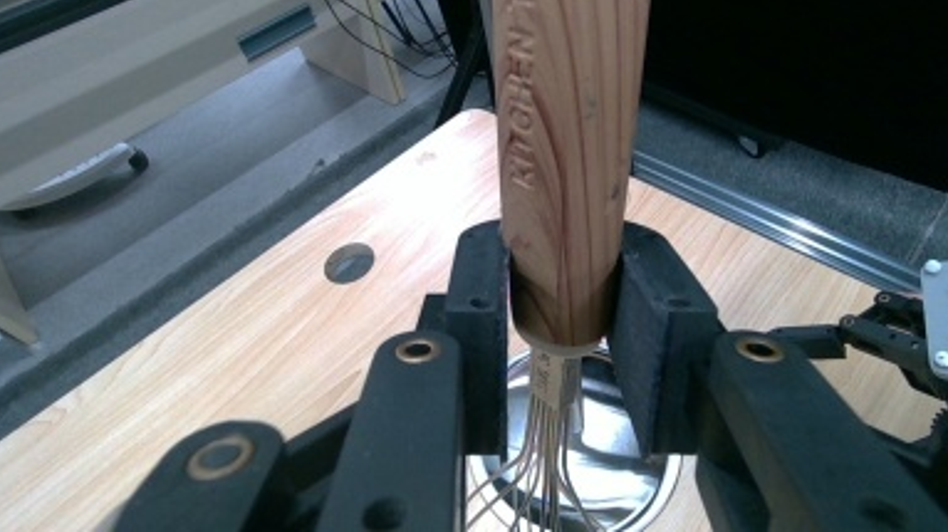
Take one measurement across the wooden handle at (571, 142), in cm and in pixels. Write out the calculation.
True size ≈ 2.0 cm
Edge pixels: (501, 142), (629, 142)
Size in pixels = 629 - 501 = 128 px
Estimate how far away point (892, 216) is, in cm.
117.5
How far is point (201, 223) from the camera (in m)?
1.461
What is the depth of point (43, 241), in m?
1.507
